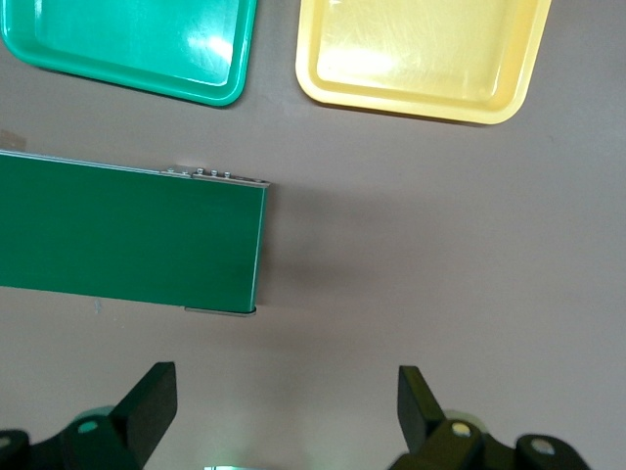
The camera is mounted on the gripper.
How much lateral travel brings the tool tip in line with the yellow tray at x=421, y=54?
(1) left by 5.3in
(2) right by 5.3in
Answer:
(2) right by 5.3in
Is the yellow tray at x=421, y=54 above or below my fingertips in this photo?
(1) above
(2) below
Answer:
(1) above
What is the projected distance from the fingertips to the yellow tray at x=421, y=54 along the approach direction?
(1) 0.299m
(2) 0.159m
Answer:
(1) 0.299m
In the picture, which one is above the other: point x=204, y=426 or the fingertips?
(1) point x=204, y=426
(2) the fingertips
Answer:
(2) the fingertips
